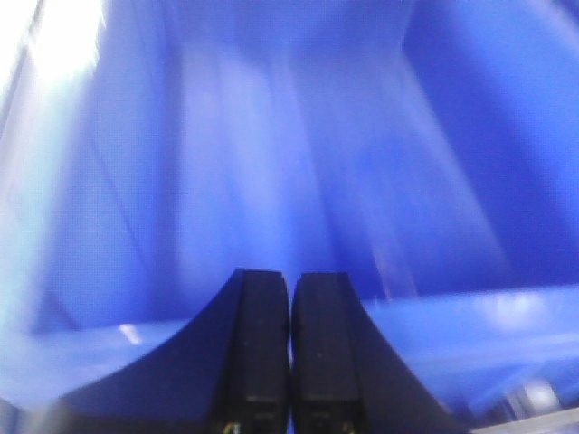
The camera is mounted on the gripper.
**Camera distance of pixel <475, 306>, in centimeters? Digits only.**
18.4

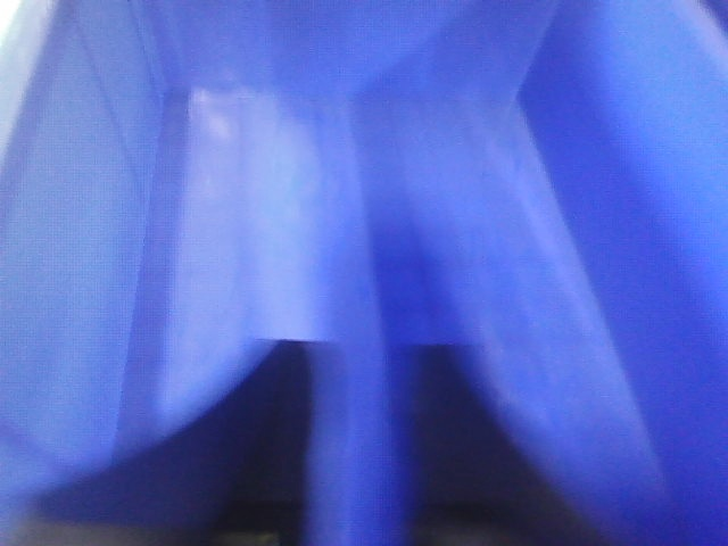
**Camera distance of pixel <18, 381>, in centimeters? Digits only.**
20.7

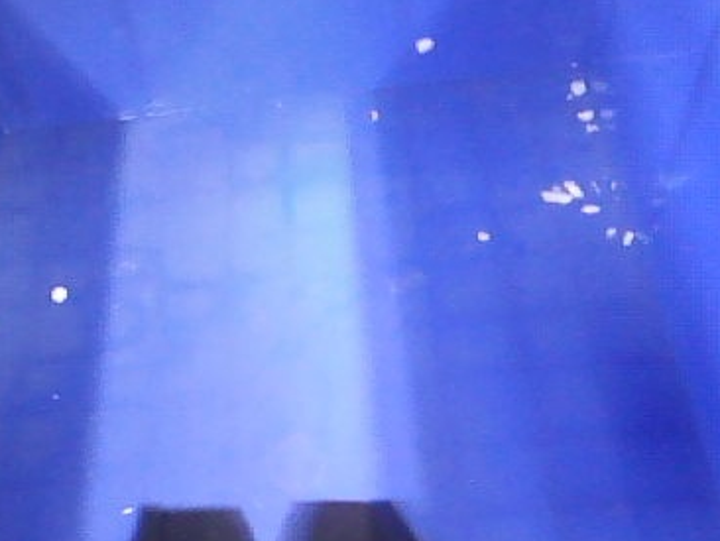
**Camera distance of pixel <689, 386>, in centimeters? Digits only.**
40.1

